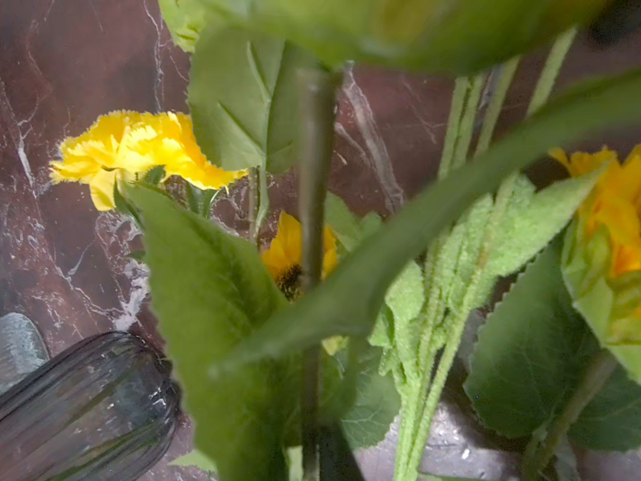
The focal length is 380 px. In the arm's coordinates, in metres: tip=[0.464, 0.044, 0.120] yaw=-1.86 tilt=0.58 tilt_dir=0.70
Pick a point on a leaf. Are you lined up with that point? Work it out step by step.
Leaf: at (243, 434)
Where the gripper would land: (368, 330)
Offset right in the image ≈ 0.005 m, after correcting for the viewing angle (in raw pixels, the point is left of the landing spot)
Offset up in the image ≈ 0.019 m, after correcting for the viewing angle (in raw pixels, the point is below the landing spot)
Image right, in the arm's axes = (cos(yaw), sin(yaw)) = (cos(-1.86), sin(-1.86)) = (-0.285, -0.958)
Image up, in the arm's axes = (-sin(yaw), cos(yaw)) = (0.958, -0.285)
Move = offset right × image right + offset up × image up = 0.005 × (-0.285, -0.958) + 0.019 × (0.958, -0.285) = (0.017, -0.010) m
Target = tip + move = (0.464, 0.044) + (0.017, -0.010) = (0.481, 0.034) m
Length of the move = √(0.017² + (-0.010)²) = 0.01972 m
Lined up (within 0.02 m)? 0.01972 < 0.02, so yes
